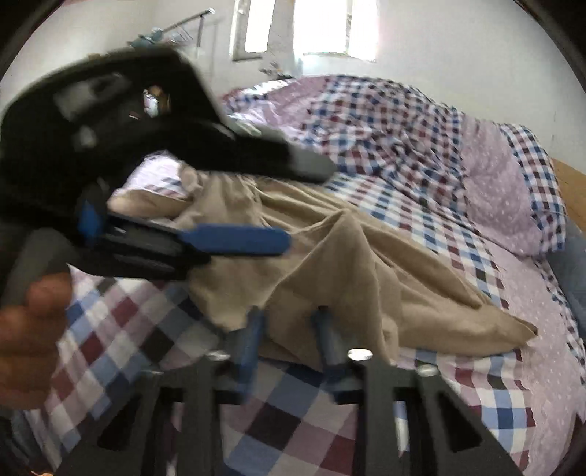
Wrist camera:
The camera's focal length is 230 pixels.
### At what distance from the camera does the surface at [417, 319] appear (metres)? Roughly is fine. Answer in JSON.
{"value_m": 0.18}

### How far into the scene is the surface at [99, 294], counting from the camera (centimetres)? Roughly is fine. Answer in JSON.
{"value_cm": 16}

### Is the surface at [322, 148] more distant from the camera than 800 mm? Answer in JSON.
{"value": false}

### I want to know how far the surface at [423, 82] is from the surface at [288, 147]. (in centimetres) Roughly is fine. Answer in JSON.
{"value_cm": 126}

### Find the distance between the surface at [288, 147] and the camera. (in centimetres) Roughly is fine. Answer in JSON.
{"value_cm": 8}

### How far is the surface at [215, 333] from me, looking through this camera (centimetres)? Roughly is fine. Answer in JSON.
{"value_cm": 15}

